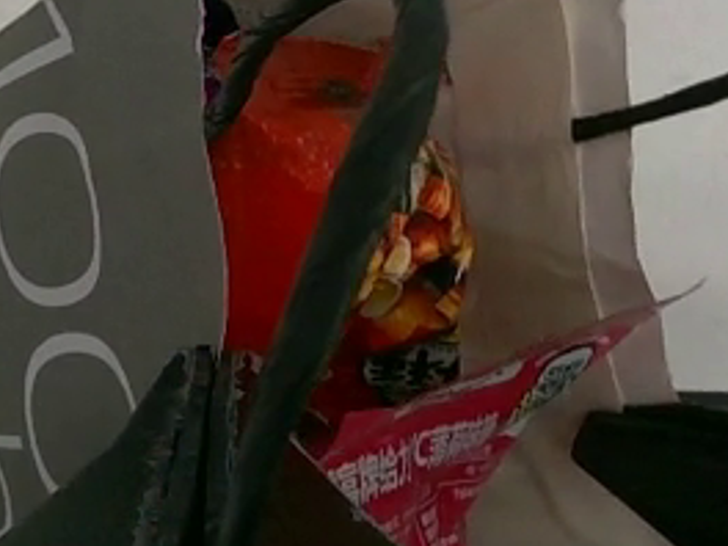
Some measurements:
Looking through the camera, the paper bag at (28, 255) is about 18.1 centimetres away.
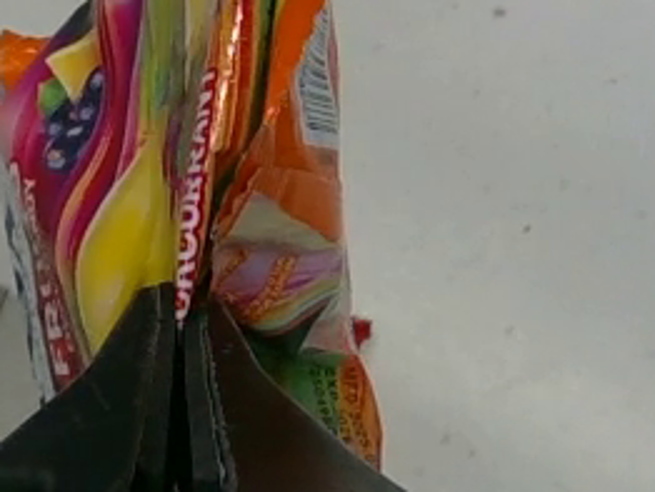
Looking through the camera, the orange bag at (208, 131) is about 13.4 centimetres away.
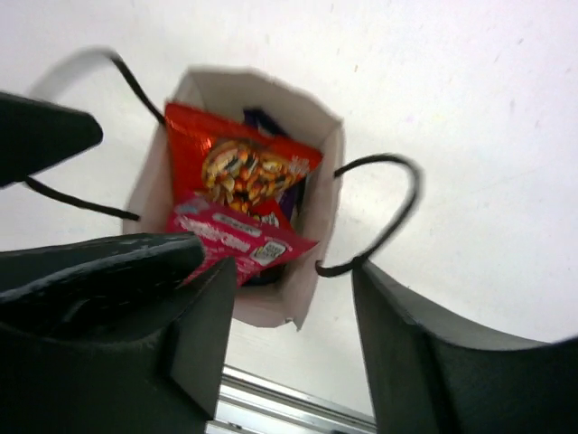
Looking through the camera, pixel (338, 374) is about 42.8 centimetres away.
